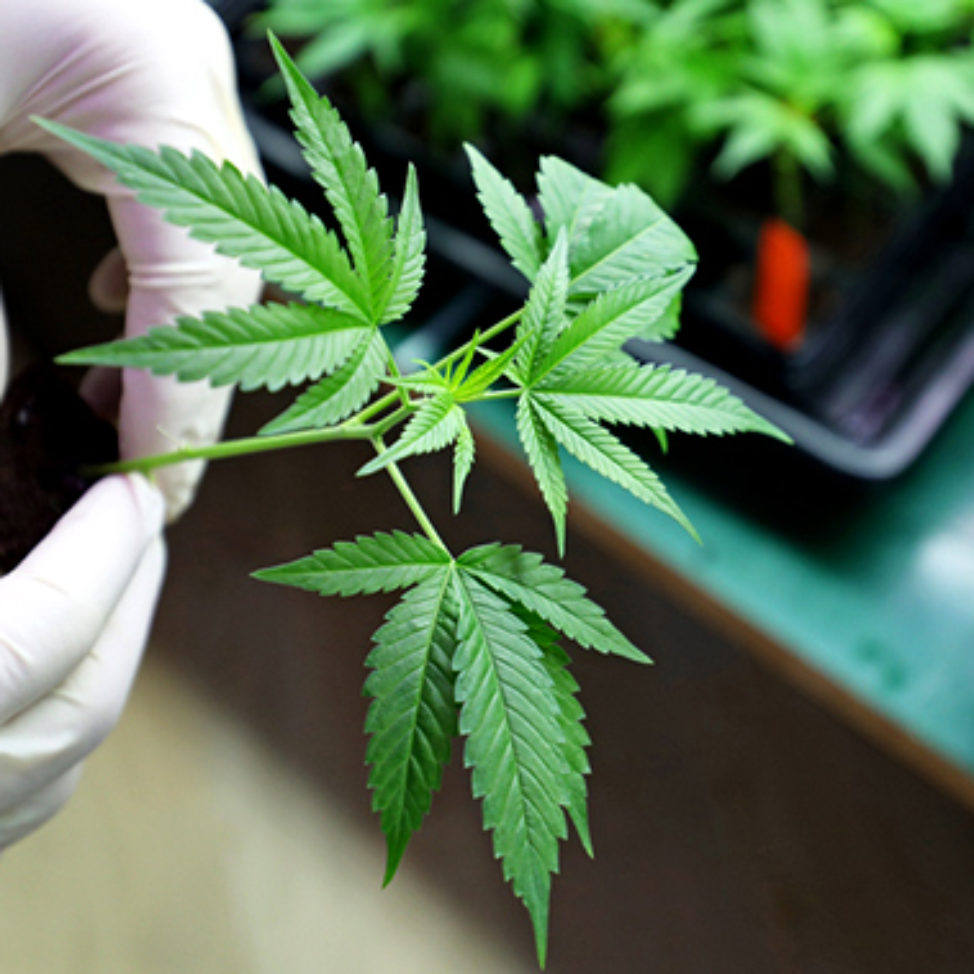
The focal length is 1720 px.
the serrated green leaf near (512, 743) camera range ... 288 millimeters
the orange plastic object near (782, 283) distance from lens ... 513 millimeters
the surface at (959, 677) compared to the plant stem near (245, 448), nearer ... the plant stem near (245, 448)
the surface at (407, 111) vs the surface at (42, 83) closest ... the surface at (42, 83)
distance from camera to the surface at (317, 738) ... 628 millimeters
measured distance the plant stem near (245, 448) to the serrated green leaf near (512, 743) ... 81 millimeters
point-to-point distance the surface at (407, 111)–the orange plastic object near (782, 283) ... 149 millimeters
